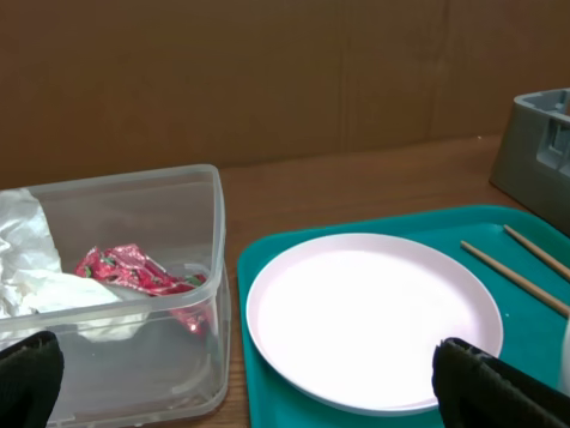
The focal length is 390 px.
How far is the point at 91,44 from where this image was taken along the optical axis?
51.0cm

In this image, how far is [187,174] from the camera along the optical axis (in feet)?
1.131

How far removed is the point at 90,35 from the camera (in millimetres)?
504

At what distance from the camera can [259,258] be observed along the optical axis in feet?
1.278

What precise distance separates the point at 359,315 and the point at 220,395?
0.126m

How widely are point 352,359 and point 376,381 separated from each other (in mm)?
23

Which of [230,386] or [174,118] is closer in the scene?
[230,386]

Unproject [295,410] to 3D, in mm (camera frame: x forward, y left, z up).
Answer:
(254, -6, -129)

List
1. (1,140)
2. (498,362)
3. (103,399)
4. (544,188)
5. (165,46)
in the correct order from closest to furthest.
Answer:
(498,362), (103,399), (544,188), (165,46), (1,140)

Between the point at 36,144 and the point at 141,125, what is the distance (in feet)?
0.571

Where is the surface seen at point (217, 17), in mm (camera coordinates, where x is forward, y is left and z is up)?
(509, 90, 261)

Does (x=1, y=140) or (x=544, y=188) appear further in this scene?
(x=1, y=140)

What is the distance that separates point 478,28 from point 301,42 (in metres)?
0.249

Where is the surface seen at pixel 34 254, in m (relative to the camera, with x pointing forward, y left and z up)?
(0.320, 0.219, -0.036)

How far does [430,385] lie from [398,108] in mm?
445

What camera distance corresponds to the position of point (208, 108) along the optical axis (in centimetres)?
57.0

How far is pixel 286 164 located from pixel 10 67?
1.383 feet

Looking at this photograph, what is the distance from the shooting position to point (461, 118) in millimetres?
632

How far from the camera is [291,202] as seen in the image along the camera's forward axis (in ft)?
1.655

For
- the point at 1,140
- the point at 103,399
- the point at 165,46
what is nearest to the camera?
the point at 103,399

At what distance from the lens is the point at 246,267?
14.77 inches

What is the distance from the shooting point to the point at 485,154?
0.588 metres

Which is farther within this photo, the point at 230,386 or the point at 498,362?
the point at 230,386
